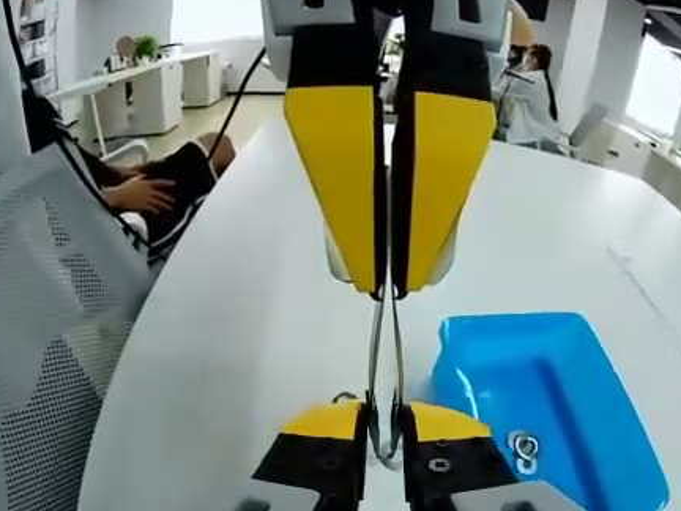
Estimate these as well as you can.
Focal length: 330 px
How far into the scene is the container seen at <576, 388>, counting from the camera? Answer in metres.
0.190
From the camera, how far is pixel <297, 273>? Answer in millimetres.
307
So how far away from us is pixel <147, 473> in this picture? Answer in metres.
0.148
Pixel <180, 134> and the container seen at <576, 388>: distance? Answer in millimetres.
3377
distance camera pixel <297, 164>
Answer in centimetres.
50.5
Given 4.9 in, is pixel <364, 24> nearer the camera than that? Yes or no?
Yes
